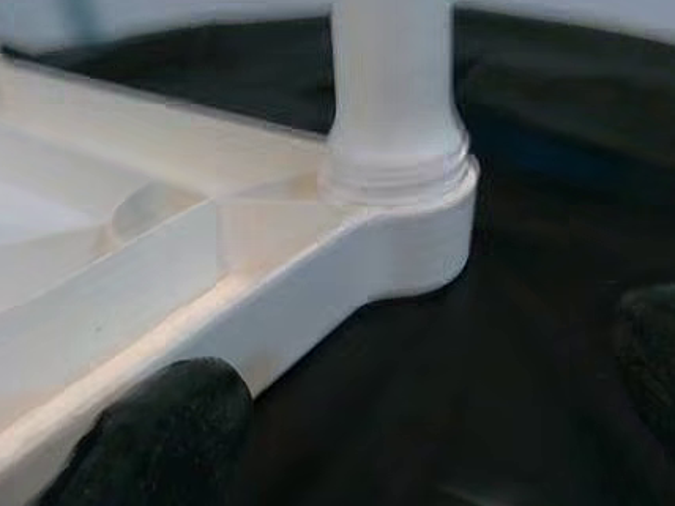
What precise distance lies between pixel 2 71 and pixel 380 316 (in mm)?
267

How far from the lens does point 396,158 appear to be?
20.0 centimetres

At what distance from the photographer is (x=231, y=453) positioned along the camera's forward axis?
93mm

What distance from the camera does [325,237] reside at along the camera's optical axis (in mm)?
193

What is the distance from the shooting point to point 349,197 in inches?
8.23

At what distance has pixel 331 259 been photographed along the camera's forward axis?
194mm

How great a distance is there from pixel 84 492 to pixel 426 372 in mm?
140

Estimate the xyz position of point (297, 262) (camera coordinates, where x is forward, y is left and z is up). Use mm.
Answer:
(181, 11, -3)

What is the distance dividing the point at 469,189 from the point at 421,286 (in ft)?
0.120

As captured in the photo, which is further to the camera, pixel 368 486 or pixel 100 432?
pixel 368 486

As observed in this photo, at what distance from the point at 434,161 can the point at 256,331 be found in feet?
0.260

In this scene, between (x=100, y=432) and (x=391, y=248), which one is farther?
(x=391, y=248)

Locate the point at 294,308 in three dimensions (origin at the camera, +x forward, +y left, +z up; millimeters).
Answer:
(185, 12, -16)

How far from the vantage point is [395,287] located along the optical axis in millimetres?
219

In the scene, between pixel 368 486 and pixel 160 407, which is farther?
pixel 368 486

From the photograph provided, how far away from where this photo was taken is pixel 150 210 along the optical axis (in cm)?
26.3

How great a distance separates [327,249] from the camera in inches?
7.53

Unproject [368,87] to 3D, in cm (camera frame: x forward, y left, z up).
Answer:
(19.4, -0.9, 5.0)

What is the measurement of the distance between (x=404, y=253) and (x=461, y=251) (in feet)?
0.075

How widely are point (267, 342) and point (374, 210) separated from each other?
0.056 meters

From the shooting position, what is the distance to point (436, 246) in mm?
213
